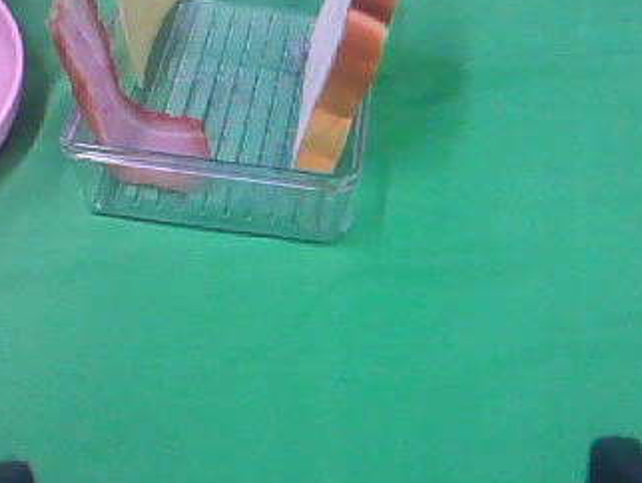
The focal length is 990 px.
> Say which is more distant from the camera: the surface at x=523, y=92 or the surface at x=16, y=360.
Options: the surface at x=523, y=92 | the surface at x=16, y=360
the surface at x=523, y=92
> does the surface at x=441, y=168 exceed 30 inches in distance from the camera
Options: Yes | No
No
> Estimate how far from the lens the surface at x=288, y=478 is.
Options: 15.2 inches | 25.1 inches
15.2 inches
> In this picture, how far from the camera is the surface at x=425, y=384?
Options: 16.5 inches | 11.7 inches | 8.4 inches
16.5 inches
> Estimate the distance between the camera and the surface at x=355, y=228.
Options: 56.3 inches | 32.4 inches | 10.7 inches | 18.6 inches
18.6 inches
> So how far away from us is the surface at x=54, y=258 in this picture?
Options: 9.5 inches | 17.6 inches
17.6 inches
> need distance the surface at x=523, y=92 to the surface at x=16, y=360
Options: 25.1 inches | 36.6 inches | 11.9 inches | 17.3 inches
11.9 inches
